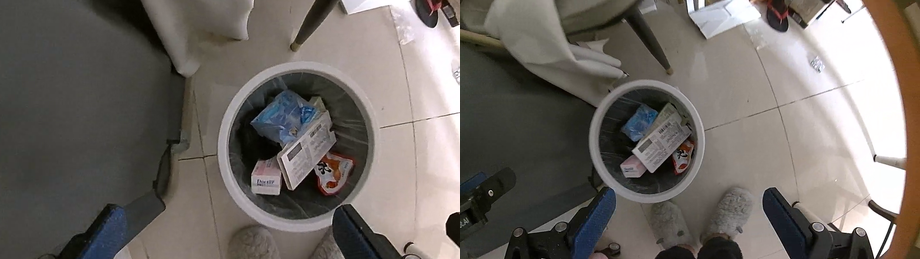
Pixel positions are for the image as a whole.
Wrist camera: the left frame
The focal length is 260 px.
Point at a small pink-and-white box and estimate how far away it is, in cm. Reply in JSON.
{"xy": [266, 176], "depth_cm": 39.3}
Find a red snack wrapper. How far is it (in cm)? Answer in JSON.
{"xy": [334, 172], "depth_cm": 43.4}
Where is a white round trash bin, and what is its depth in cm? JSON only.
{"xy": [231, 115], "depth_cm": 35.9}
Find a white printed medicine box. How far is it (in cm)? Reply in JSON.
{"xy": [306, 156], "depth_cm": 41.8}
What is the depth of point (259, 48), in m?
0.619
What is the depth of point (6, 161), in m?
0.147
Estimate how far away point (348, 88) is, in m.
0.349
